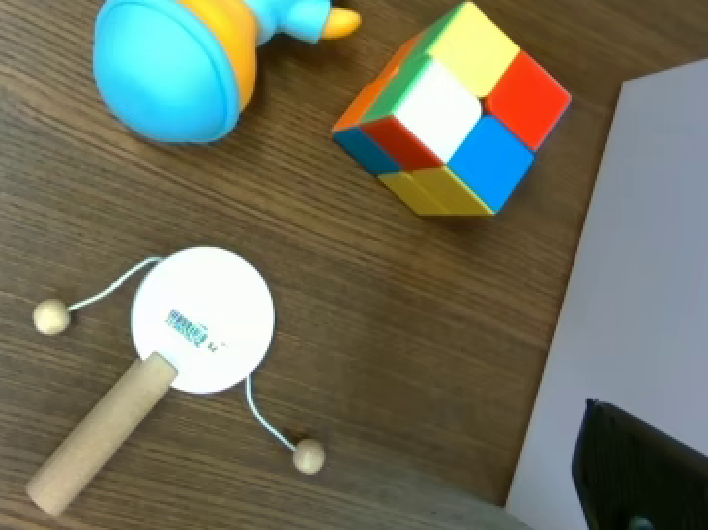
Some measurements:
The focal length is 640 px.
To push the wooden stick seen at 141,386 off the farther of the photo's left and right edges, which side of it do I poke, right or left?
left
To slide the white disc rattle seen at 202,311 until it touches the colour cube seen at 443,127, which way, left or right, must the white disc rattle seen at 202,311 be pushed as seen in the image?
right
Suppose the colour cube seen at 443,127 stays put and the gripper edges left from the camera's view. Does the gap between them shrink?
no
